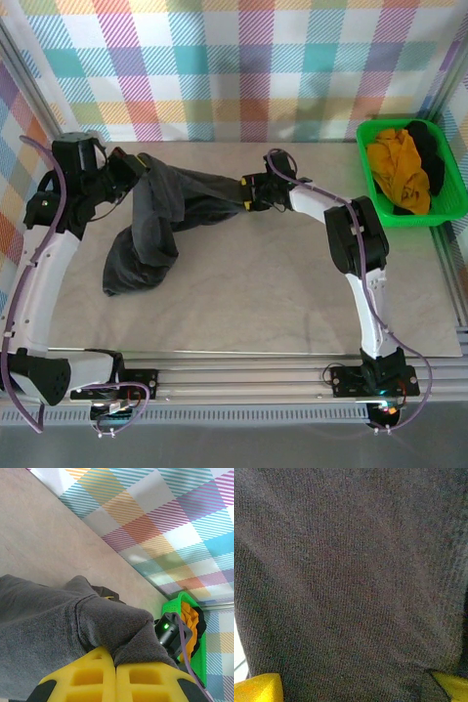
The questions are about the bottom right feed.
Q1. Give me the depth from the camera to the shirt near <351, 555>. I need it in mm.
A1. 77 millimeters

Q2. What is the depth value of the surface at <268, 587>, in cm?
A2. 8.9 centimeters

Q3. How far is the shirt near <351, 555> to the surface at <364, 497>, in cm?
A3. 1.7 centimeters

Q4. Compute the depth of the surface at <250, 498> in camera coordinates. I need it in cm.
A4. 7.8 centimeters

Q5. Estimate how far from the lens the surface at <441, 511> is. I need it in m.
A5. 0.060 meters

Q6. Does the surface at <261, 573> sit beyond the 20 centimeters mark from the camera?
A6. no

